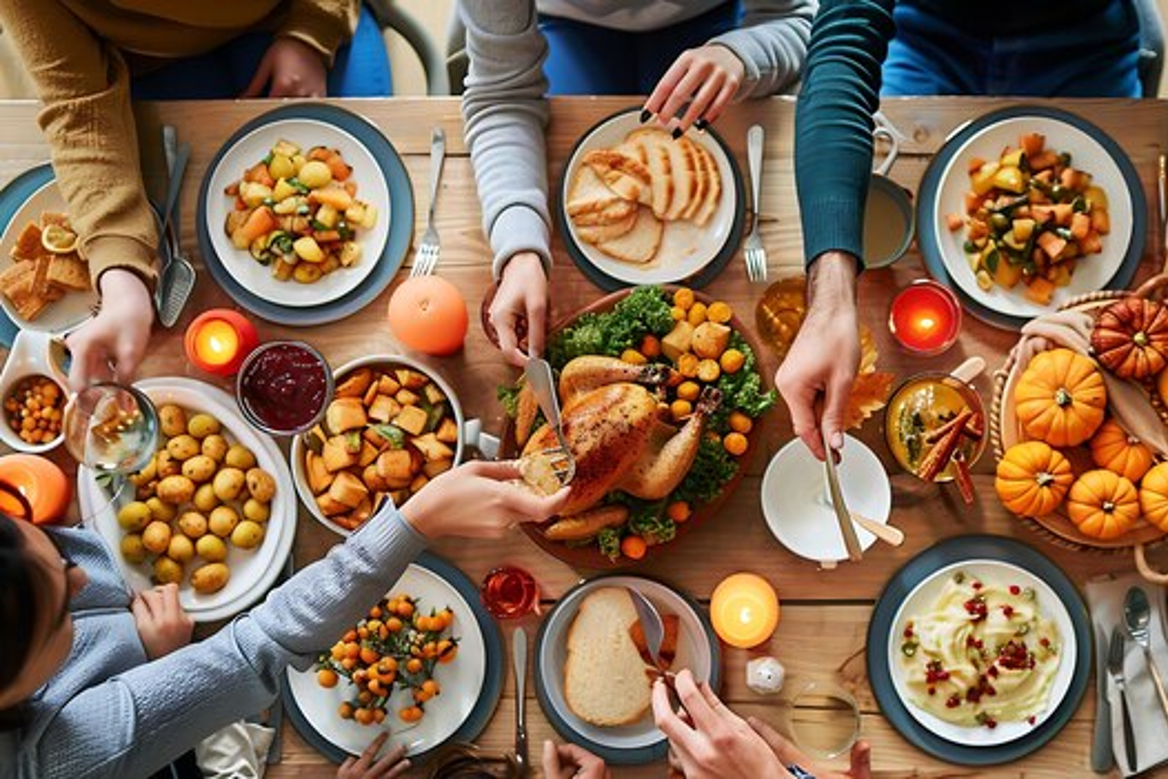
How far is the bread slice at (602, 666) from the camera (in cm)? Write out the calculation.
Endpoints: (607, 587), (606, 727)
Physical size ≈ 23.5 cm
Size in pixels = sqrt((607 - 606)^2 + (727 - 587)^2) = 140 px
Focal length ≈ 960 px
Depth = focal length * physical size / size in pixels = 960 * 23.5 / 140 = 161.1 cm
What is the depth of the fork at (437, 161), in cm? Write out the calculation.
Endpoints: (443, 130), (419, 277)
Physical size ≈ 26.7 cm
Size in pixels = sqrt((443 - 419)^2 + (277 - 130)^2) = 149 px
Depth = focal length * physical size / size in pixels = 960 * 26.7 / 149 = 172.0 cm
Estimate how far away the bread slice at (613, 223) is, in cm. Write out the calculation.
Endpoints: (576, 236), (645, 209)
Physical size ≈ 13.0 cm
Size in pixels = sqrt((645 - 576)^2 + (236 - 209)^2) = 74 px
Depth = focal length * physical size / size in pixels = 960 * 13.0 / 74 = 168.6 cm
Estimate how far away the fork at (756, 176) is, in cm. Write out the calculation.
Endpoints: (752, 125), (756, 282)
Physical size ≈ 27.9 cm
Size in pixels = sqrt((756 - 752)^2 + (282 - 125)^2) = 157 px
Depth = focal length * physical size / size in pixels = 960 * 27.9 / 157 = 170.6 cm
